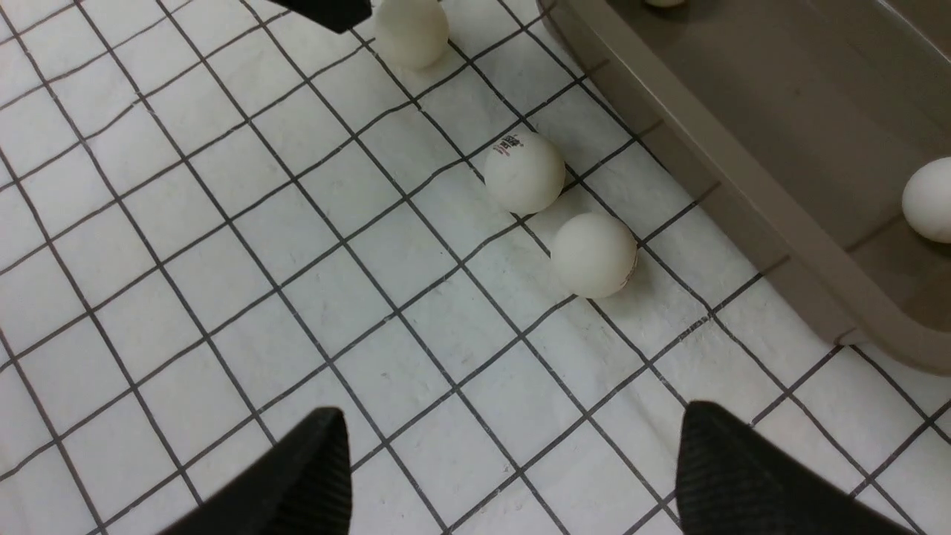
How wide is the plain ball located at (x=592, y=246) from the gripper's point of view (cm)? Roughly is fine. 4 centimetres
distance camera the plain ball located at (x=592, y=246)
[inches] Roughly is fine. 12 inches
